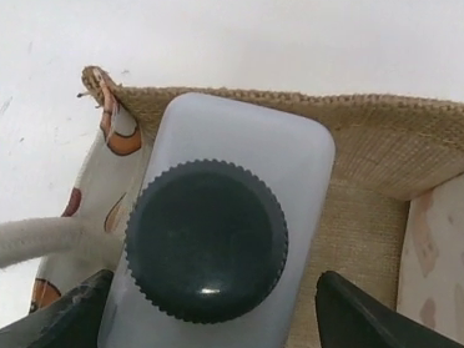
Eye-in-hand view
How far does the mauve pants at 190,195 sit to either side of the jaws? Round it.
I can't see the mauve pants here.
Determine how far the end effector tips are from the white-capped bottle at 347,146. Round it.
I can't spot any white-capped bottle.
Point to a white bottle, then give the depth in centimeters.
302,171, 12 centimeters
